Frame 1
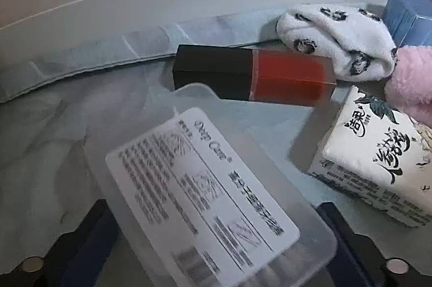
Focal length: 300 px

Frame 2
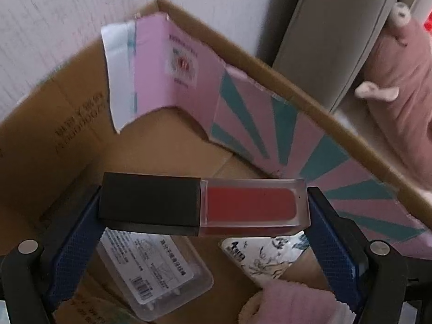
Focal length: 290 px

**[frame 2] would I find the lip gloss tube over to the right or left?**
left

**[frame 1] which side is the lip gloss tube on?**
right

